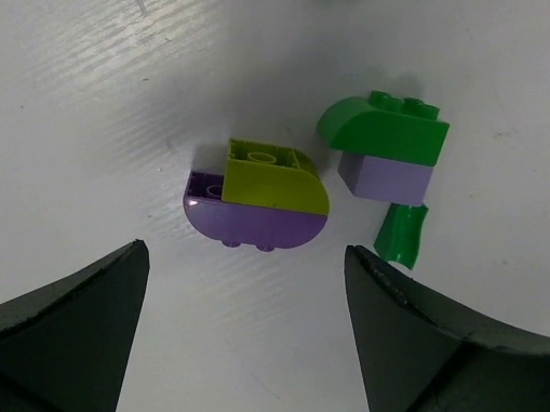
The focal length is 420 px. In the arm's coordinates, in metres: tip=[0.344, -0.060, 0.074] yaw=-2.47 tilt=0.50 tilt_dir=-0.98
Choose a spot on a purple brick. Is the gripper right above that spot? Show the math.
Purple brick: pixel (373, 177)
Spot straight below the gripper: (245, 211)
Gap right in the picture ~ 0.054 m
Gap up in the picture ~ 0.015 m
Picture right, in the arm's axes = (cos(yaw), sin(yaw)) = (cos(-2.47), sin(-2.47)) = (-0.783, -0.622)
Picture up, in the arm's axes = (-sin(yaw), cos(yaw)) = (0.622, -0.783)
Move = gap right * picture right + gap up * picture up = 0.054 * (-0.783, -0.622) + 0.015 * (0.622, -0.783) = (-0.033, -0.045) m
Target = tip + move = (0.344, -0.060) + (-0.033, -0.045) = (0.311, -0.105) m
Length of the move = sqrt((-0.033)**2 + (-0.045)**2) = 0.056 m
Lined up (within 0.02 m)? 0.056 >= 0.02, so no
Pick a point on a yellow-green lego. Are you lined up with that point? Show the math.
Yellow-green lego: pixel (269, 176)
Spot straight below the gripper: (245, 211)
Gap right in the picture ~ 0.010 m
Gap up in the picture ~ 0.015 m
Picture right, in the arm's axes = (cos(yaw), sin(yaw)) = (cos(-2.47), sin(-2.47)) = (-0.783, -0.622)
Picture up, in the arm's axes = (-sin(yaw), cos(yaw)) = (0.622, -0.783)
Move = gap right * picture right + gap up * picture up = 0.010 * (-0.783, -0.622) + 0.015 * (0.622, -0.783) = (0.001, -0.018) m
Target = tip + move = (0.344, -0.060) + (0.001, -0.018) = (0.345, -0.078) m
Length of the move = sqrt(0.001**2 + (-0.018)**2) = 0.018 m
Lined up (within 0.02 m)? 0.018 < 0.02, so yes
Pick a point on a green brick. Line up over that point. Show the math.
Green brick: pixel (387, 128)
Spot straight below the gripper: (245, 211)
Gap right in the picture ~ 0.058 m
Gap up in the picture ~ 0.036 m
Picture right, in the arm's axes = (cos(yaw), sin(yaw)) = (cos(-2.47), sin(-2.47)) = (-0.783, -0.622)
Picture up, in the arm's axes = (-sin(yaw), cos(yaw)) = (0.622, -0.783)
Move = gap right * picture right + gap up * picture up = 0.058 * (-0.783, -0.622) + 0.036 * (0.622, -0.783) = (-0.023, -0.064) m
Target = tip + move = (0.344, -0.060) + (-0.023, -0.064) = (0.321, -0.124) m
Length of the move = sqrt((-0.023)**2 + (-0.064)**2) = 0.068 m
Already lined up (within 0.02 m)? 0.068 >= 0.02, so no
